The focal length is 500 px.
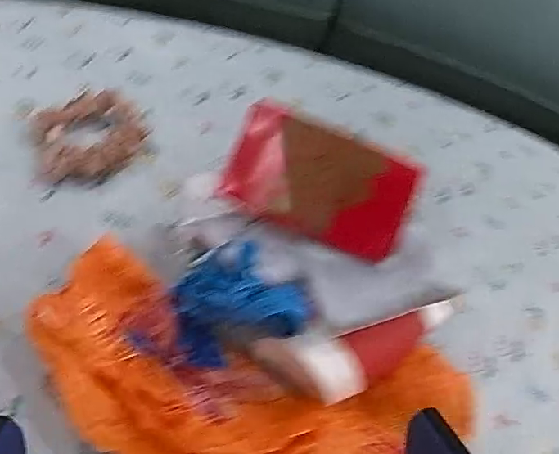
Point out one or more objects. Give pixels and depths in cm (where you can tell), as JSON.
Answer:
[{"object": "blue wrapper", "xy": [238, 307], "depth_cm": 22.2}, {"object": "small beaded ring", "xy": [91, 137]}, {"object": "red-and-gold packet", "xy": [321, 182], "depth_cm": 24.0}, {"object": "red-and-white box", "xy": [359, 354], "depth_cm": 23.0}, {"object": "crumpled orange bag", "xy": [177, 412], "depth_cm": 20.8}]

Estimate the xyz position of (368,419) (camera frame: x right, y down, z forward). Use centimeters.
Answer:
(4.6, 9.3, 23.4)

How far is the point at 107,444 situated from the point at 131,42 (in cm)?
32.1

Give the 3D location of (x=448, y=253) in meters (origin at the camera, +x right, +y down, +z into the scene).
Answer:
(0.120, 0.017, 0.341)

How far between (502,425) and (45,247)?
294 mm

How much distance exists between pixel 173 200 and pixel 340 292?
126mm

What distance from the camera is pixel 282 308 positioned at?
217mm

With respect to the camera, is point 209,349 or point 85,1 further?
point 85,1

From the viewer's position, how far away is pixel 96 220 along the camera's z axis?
11.05 inches

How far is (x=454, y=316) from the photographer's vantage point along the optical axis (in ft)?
1.021

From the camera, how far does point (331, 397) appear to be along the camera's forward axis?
0.227 meters

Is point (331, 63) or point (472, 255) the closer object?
point (472, 255)

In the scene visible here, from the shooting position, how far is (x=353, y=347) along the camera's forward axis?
0.228 metres

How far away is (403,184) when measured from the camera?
234 mm

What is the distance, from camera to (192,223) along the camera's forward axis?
0.261m

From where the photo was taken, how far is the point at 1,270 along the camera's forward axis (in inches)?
9.66

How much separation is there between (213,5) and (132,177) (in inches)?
21.85

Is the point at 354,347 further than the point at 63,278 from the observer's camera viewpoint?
No
